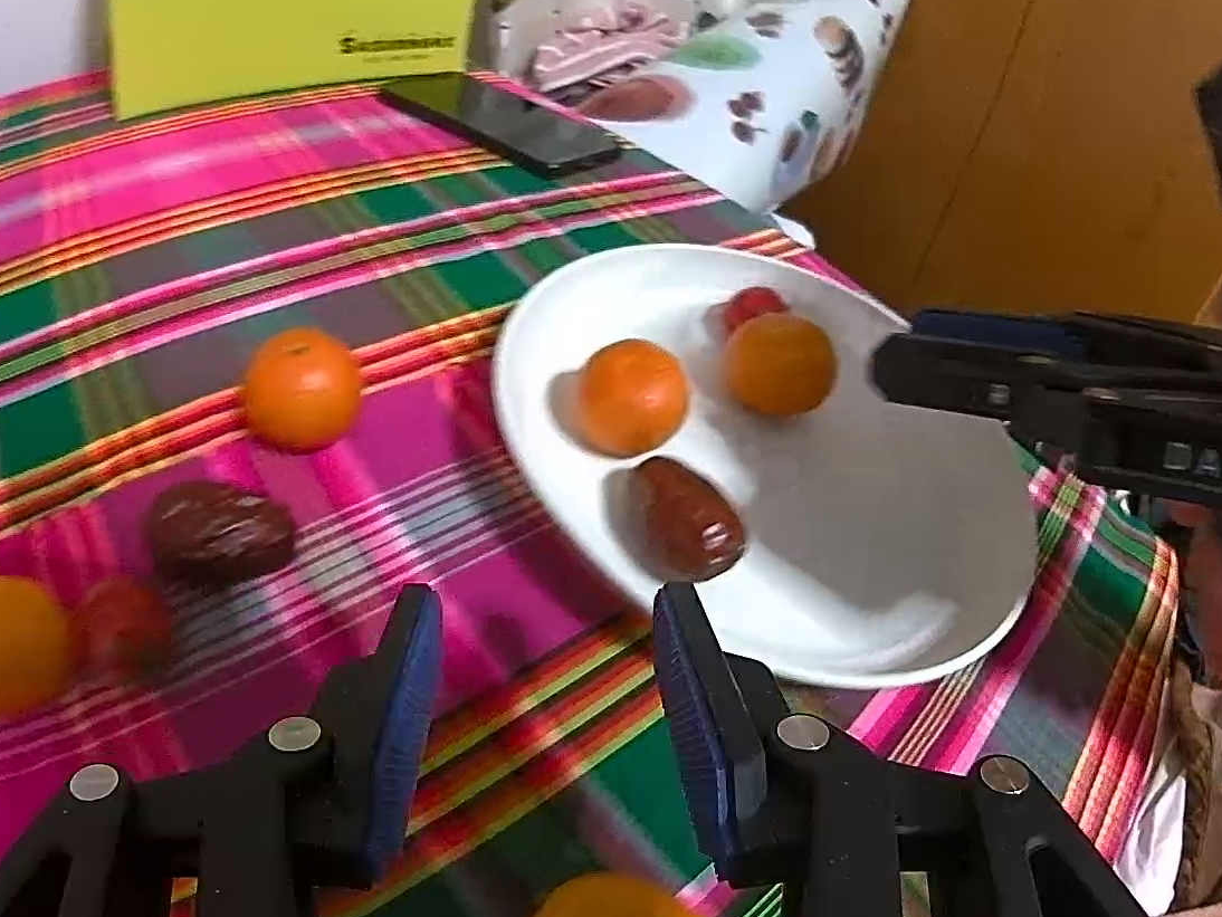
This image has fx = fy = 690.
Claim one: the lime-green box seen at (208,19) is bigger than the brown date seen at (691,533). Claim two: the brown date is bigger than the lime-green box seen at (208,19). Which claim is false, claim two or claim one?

claim two

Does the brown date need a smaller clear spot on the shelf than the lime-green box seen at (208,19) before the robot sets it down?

yes

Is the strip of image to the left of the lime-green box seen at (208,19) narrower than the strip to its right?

yes

